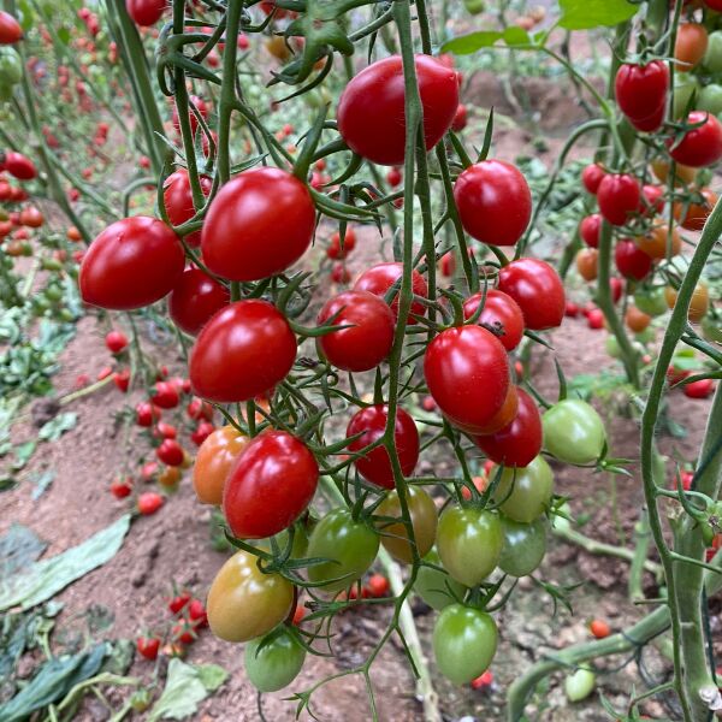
<question>Out of the ripening tomato at 386,107 and the surface at 134,615, which is closer in?</question>
<answer>ripening tomato at 386,107</answer>
<question>Estimate the depth separation of the green leaf at 185,690 relative to the yellow-orange tomato at 217,462. I need it in cm. Just the number.</question>
<answer>36.7</answer>
<question>Let me know the depth of the unripe tomato at 247,599. I need it in cm. Just the number.</question>
<answer>38.4</answer>
<question>Which lies at the greater depth: the oval tomato at 242,353 or the green tomato at 469,543?</question>
<answer>green tomato</answer>
<question>how far away is the surface at 78,530 from the camera in this shot
I need it in cm. Just the number.</question>
<answer>107.7</answer>
<question>Give me the range from the camera to the surface at 248,196. I need it in cm. Just the number.</question>
<answer>31.4</answer>
<question>Estimate how far from the lens the surface at 176,182 is. I need it in cm. Just the number.</question>
<answer>37.9</answer>
